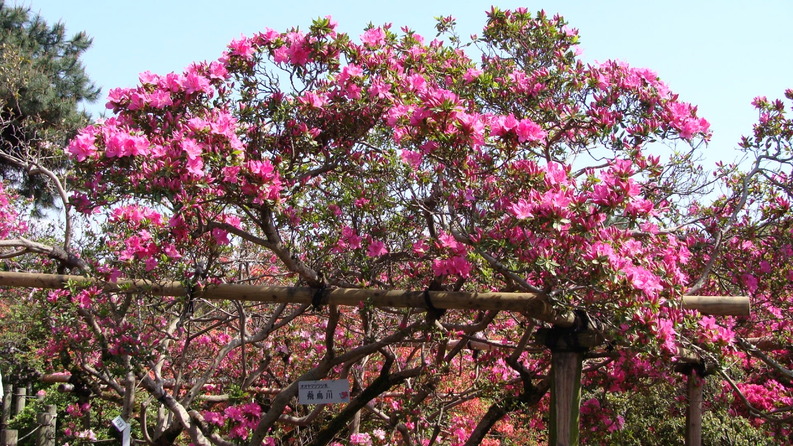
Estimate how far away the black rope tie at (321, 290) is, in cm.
315.6
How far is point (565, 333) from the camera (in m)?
2.820
